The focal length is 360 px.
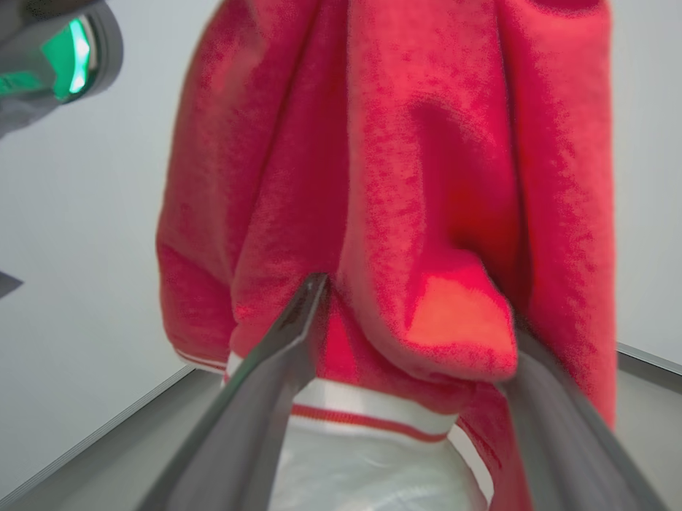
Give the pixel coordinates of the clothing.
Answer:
[416,174]

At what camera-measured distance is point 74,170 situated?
0.44 meters

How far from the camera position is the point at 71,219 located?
454 millimetres

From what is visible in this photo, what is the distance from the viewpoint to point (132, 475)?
1.868 ft

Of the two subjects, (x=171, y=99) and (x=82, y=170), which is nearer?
(x=82, y=170)

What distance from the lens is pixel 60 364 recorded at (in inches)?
19.66

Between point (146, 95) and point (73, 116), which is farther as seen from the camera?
point (146, 95)

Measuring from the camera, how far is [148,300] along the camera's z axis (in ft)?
1.84

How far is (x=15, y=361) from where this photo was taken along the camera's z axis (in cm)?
45.5

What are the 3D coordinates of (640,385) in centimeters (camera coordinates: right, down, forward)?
(53.0, 23.4, 56.4)

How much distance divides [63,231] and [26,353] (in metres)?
0.16

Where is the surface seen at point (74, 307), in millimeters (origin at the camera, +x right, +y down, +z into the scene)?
(-337, 67, 490)

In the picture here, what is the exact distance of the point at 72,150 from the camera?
1.404 feet

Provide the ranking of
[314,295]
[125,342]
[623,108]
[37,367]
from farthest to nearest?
[125,342], [37,367], [623,108], [314,295]

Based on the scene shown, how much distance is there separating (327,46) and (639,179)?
0.54 meters

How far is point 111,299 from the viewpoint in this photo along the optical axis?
0.52 metres

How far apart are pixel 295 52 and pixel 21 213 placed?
0.47m

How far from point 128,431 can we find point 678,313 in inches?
35.37
